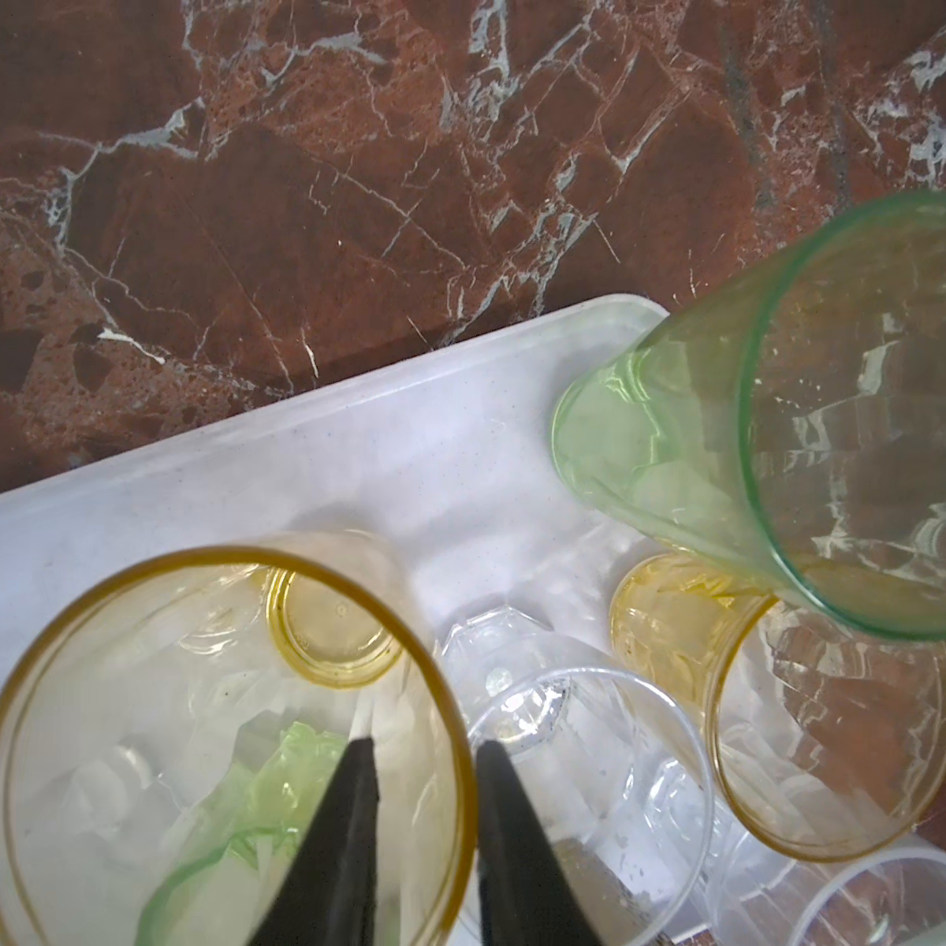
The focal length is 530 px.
> Give the straight-line distance between the tray seen at (411, 455) and the tool tip. [inches]
5.8 inches
